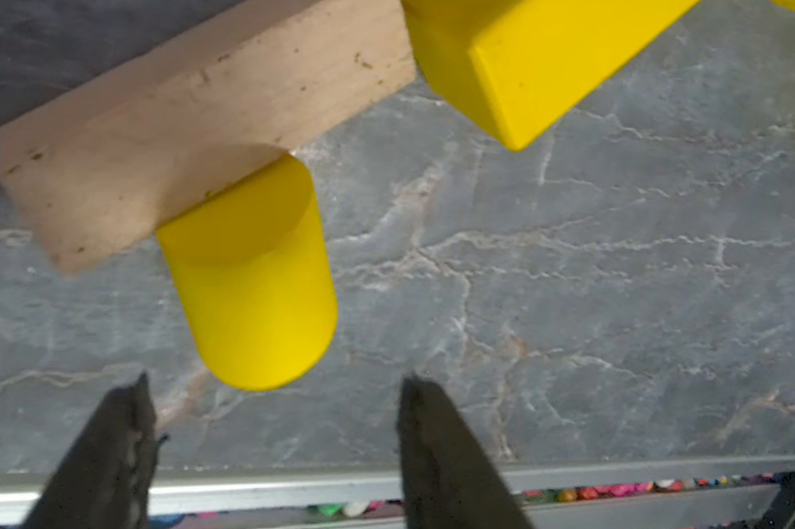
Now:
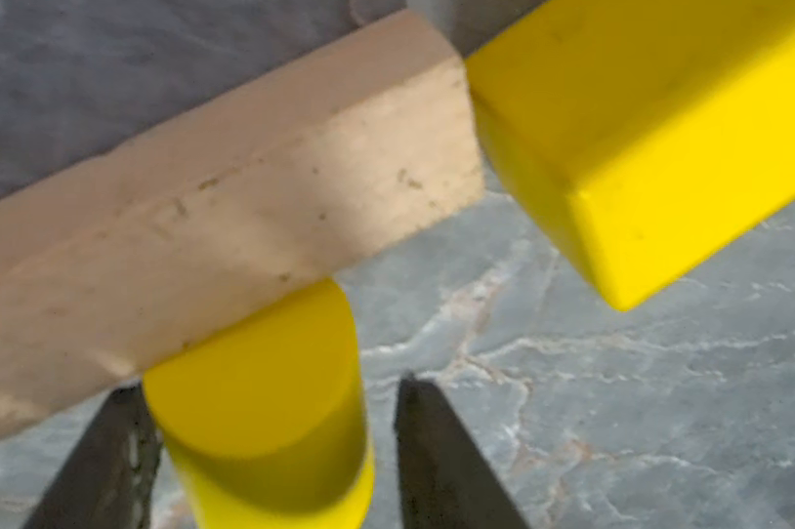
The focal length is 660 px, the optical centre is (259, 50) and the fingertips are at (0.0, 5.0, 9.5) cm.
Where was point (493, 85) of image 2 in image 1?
out of view
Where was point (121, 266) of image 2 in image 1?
[163, 124]
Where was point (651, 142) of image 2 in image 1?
[518, 10]
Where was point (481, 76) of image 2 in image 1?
out of view
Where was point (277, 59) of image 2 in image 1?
out of view
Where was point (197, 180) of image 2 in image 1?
[216, 55]
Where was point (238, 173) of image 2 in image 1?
[244, 50]
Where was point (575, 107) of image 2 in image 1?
out of view
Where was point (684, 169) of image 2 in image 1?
[542, 31]
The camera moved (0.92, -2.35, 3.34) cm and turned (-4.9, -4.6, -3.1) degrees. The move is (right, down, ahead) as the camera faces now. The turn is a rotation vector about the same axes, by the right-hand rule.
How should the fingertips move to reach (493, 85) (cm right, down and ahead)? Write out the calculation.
In image 1: out of view, so can't triangulate
Depth ≈ 9.3 cm
Right of the camera = (x - centre x) * depth / focal length = (493 - 259) * 9.3 / 660 = 3.3 cm
Down from the camera = (y - centre y) * depth / focal length = (85 - 50) * 9.3 / 660 = 0.5 cm
Offset = (right, down, depth) - fingertips = (3.3, 0.5, 9.3) - (0.0, 5.0, 9.5) = (3.3, -4.5, -0.2) cm
If I closed now, would that point be between the fingertips? no
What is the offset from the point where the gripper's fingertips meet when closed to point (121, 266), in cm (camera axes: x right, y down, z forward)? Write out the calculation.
In image 1: (163, 124)
Lens distortion: small
Without the rotation = (163, 124) rotated by (4.9, 4.6, 3.1) degrees = (215, 63)
Shift in y = 63 - 266 = -203 px
Pixels from centre = 63 - 50 = 13 px
Depth = (focal length * move down - pixels from centre * move ahead) / shift = (660 * (-2.35) - 13 * 3.34) / (-203) = (-1551 - 43.42) / (-203) = -1594.42 / (-203) = 7.9 cm
Right of the camera ≈ -1.6 cm
Down from the camera ≈ 2.4 cm
Offset = (right, down, depth) - fingertips = (-1.6, 2.4, 7.9) - (0.0, 5.0, 9.5) = (-1.6, -2.6, -1.6) cm
If I closed now, would that point be between the fingertips? no
